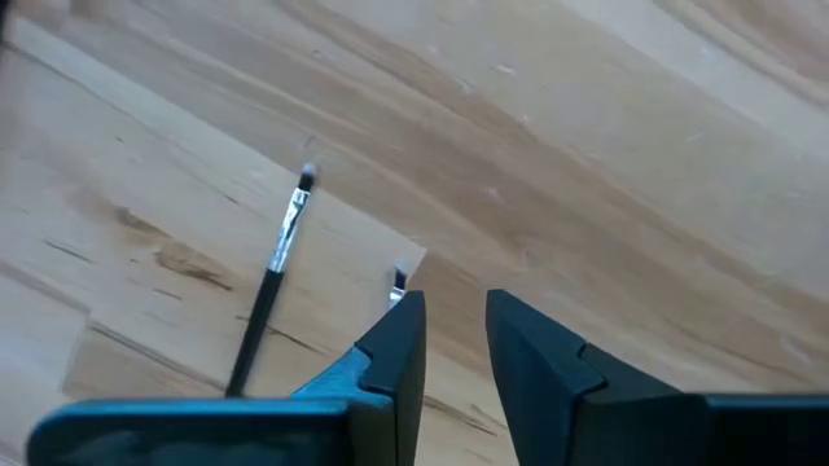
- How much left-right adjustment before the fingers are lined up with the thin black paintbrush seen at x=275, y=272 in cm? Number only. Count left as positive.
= +6.4
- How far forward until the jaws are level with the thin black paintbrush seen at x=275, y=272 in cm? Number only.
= 4.1
